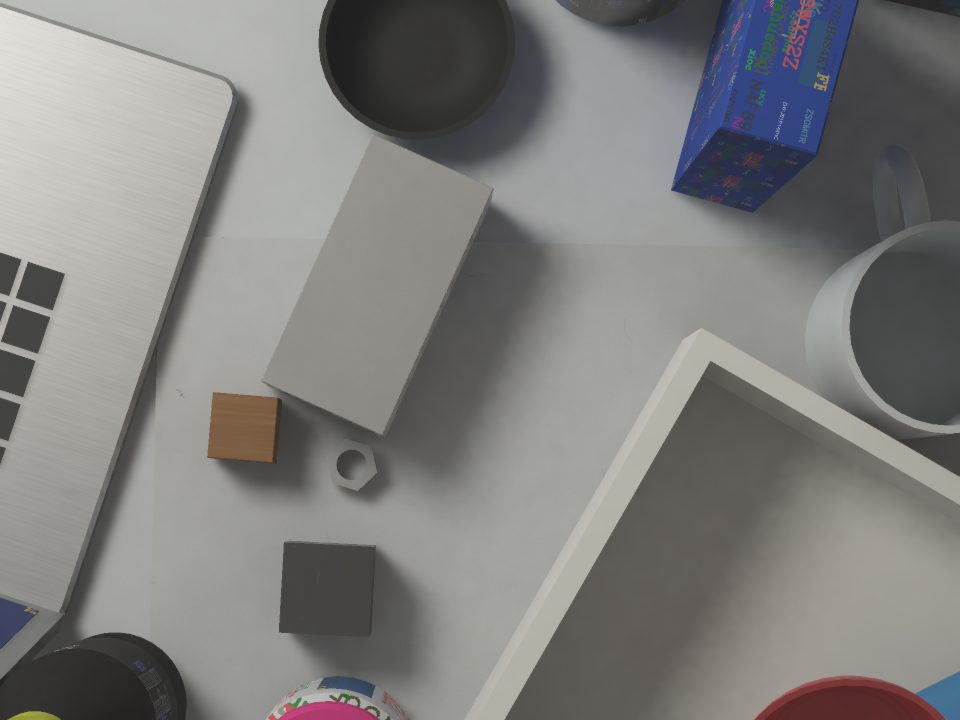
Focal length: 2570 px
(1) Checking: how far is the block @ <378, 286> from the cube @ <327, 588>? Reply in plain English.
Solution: The distance is about 123 mm.
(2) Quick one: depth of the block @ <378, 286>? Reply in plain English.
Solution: 1032 mm.
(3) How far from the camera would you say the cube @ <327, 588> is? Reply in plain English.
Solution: Roughly 1037 mm from the viewpoint.
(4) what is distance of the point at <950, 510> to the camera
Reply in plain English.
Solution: Depth: 1044 mm.
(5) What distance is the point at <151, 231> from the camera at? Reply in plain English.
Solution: It's 1069 mm away.
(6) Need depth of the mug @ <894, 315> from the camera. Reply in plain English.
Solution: Looks like 1080 mm.
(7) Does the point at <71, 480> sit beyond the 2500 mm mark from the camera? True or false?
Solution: false
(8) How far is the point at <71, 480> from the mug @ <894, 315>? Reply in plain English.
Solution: About 350 mm, straight-line.
